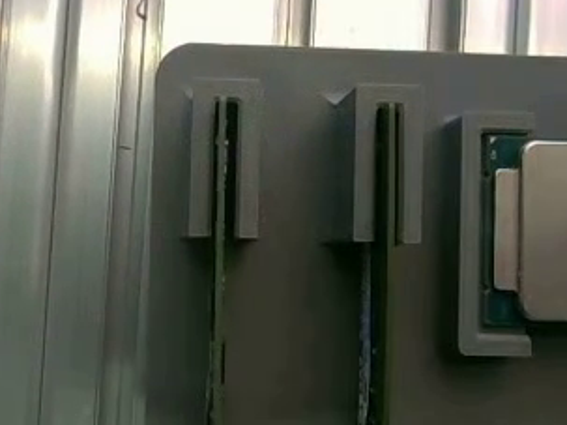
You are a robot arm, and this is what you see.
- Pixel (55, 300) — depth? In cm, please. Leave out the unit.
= 18.5
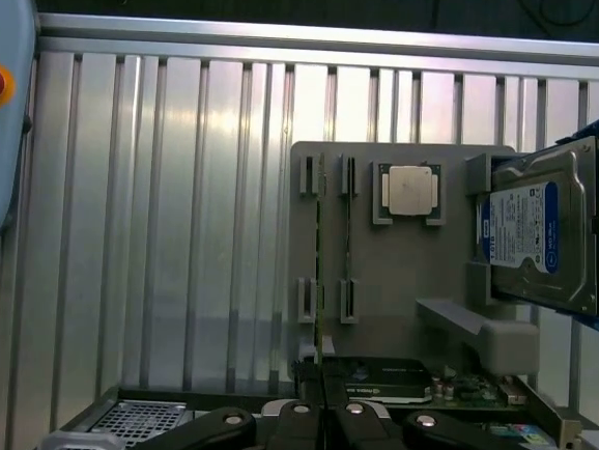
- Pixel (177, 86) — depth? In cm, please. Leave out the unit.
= 37.9
